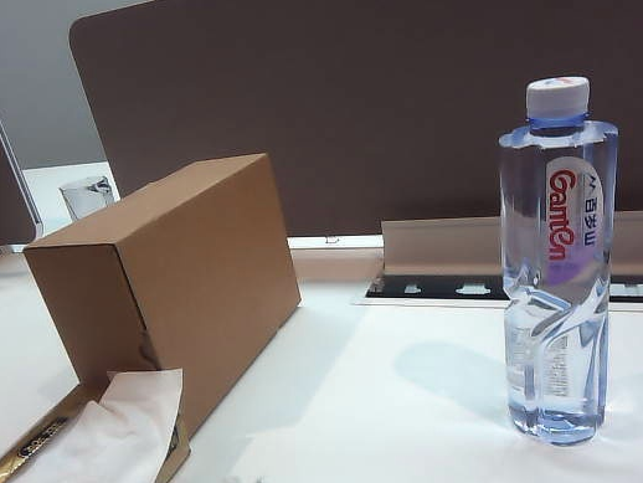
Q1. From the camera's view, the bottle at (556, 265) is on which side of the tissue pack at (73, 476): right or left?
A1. right

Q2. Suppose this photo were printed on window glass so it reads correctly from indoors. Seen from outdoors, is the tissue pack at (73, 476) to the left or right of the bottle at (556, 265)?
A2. right

